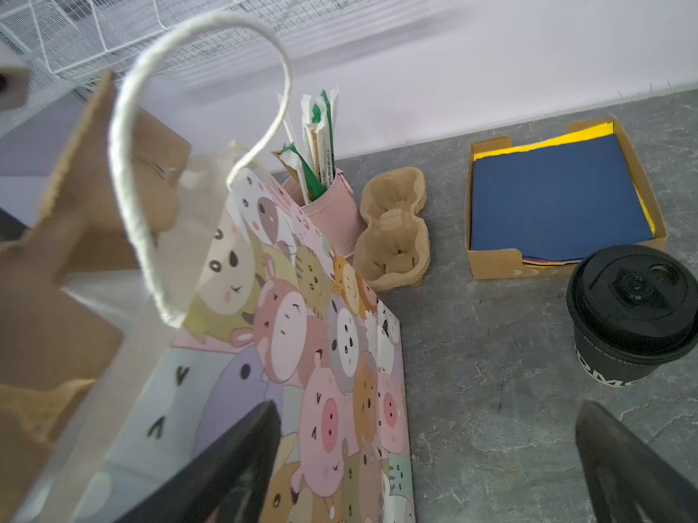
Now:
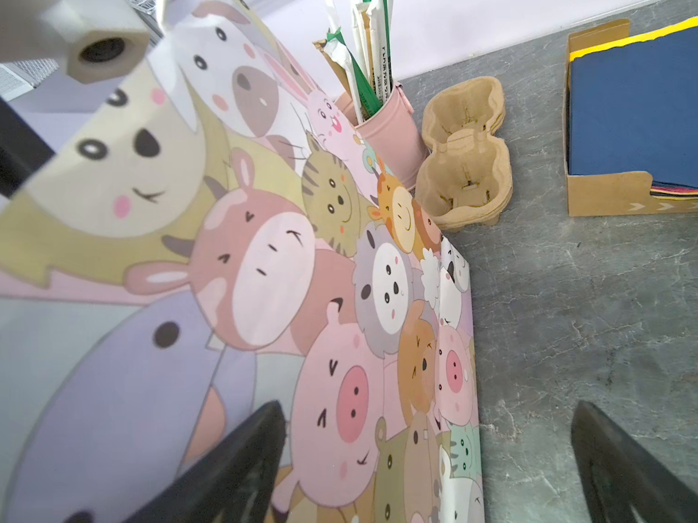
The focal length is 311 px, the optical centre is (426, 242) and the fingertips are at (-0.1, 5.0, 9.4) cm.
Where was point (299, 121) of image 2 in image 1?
[288, 227]
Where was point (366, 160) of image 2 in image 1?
[325, 247]
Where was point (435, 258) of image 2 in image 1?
[373, 317]
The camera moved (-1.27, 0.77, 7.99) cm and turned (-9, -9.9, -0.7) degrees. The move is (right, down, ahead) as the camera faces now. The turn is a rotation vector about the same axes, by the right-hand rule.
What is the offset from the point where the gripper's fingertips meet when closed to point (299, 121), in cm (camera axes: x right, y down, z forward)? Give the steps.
Match in image 1: (288, 227)
Lens distortion: small, but non-square pixels can throw off triangulation
Depth by eye ~ 13.3 cm
Right of the camera ~ -5.5 cm
Down from the camera ~ -4.9 cm
From the fingertips = (right, down, depth) - fingertips = (-5.5, -4.9, 13.3) - (-0.1, 5.0, 9.4) = (-5.4, -9.9, 3.9) cm
Is that point where the fingertips would close? no
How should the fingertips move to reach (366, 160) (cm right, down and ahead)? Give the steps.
Match in image 1: (325, 247)
Lens distortion: small, but non-square pixels can throw off triangulation
Depth by eye ~ 18.1 cm
Right of the camera ~ -3.5 cm
Down from the camera ~ -4.5 cm
From the fingertips = (right, down, depth) - fingertips = (-3.5, -4.5, 18.1) - (-0.1, 5.0, 9.4) = (-3.4, -9.5, 8.7) cm
Is that point where the fingertips would close? no
